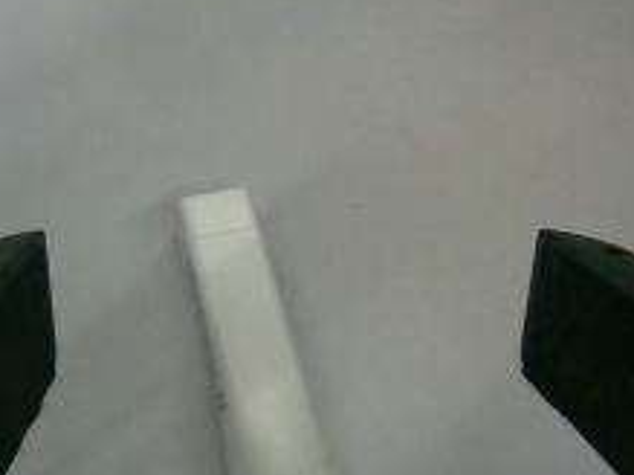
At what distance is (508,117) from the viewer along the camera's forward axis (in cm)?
21.9

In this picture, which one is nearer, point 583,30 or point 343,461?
point 343,461

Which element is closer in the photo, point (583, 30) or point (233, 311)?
point (233, 311)

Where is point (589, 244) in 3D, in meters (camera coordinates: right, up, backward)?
(0.038, -0.001, -0.095)

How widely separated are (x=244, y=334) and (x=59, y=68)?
4.04 inches

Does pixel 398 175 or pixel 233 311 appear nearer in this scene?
pixel 233 311

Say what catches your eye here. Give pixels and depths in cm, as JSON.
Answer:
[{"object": "white cylindrical marker", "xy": [264, 401], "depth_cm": 14.3}]

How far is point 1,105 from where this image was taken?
17.3 cm

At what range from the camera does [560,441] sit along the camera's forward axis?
0.18m

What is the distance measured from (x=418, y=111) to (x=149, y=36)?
0.297 feet

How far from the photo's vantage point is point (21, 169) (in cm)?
16.8

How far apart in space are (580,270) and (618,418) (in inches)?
0.76

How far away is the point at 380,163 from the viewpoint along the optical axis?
0.655ft

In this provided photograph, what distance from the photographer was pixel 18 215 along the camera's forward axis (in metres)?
0.16

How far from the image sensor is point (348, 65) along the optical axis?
0.690 feet

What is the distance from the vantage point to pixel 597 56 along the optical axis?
0.24 m

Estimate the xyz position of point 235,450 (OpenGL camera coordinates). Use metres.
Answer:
(-0.018, -0.047, -0.140)

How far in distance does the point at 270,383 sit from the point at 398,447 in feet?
0.15
